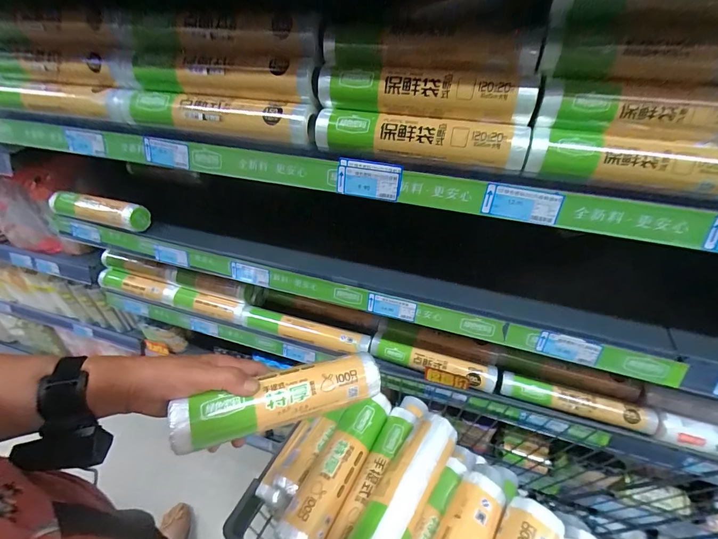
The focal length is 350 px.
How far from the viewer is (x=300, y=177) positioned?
1.596ft

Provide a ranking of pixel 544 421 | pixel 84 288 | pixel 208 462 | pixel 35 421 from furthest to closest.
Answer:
pixel 208 462 > pixel 84 288 > pixel 544 421 > pixel 35 421

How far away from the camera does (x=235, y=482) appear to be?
1154 mm

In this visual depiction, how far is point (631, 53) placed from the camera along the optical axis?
1.088 feet

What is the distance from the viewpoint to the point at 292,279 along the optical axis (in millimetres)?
640

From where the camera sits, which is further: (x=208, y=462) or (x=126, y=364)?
(x=208, y=462)

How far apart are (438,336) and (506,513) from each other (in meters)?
0.354

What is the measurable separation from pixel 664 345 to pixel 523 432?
0.388 metres

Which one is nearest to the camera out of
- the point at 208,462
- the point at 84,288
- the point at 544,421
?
the point at 544,421

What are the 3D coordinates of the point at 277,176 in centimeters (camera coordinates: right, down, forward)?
(-11.6, -13.3, 49.5)

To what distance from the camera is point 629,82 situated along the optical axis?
0.348 metres

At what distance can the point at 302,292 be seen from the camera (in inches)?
25.35

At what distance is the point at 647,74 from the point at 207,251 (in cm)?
68.7

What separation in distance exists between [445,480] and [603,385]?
1.275 ft

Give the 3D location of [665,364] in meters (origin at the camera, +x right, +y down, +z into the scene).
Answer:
(0.423, 0.131, 0.478)

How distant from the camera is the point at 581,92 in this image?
360 mm

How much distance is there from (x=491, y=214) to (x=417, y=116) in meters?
0.147

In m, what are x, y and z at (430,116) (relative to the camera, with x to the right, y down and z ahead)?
(0.084, -0.180, 0.407)

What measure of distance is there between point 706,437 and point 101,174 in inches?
54.60

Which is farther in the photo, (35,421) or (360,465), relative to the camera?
(360,465)

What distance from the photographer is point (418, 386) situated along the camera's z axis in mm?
709

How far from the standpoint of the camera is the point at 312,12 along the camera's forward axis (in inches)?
16.98
